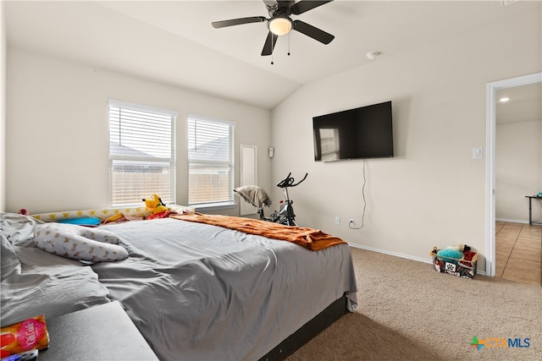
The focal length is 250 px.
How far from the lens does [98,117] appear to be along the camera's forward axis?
3.30 metres

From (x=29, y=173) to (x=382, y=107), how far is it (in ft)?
14.6

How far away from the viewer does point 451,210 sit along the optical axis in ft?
10.1

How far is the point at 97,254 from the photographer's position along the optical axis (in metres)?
1.31

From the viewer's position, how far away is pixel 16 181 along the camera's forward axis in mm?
2781

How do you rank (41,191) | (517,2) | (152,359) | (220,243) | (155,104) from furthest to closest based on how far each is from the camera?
1. (155,104)
2. (41,191)
3. (517,2)
4. (220,243)
5. (152,359)

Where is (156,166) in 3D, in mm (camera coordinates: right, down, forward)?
(-1748, -219, 3840)

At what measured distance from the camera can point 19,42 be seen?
107 inches

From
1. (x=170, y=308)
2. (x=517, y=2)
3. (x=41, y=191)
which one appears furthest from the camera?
(x=41, y=191)

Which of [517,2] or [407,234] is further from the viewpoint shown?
[407,234]

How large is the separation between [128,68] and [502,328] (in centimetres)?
472

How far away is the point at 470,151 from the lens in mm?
2916

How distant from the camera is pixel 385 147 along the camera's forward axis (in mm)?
3514

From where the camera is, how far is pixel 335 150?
13.4ft

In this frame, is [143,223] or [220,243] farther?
[143,223]

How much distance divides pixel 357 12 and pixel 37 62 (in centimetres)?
363

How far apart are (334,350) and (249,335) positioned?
69cm

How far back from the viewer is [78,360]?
55cm

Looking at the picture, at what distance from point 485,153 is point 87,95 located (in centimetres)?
481

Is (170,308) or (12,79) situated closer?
(170,308)

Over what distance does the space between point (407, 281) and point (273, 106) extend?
12.9 ft

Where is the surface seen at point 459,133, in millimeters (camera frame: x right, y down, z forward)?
(2238, -563, 2994)

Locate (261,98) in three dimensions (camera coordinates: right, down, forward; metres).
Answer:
(-0.19, -1.58, 4.84)
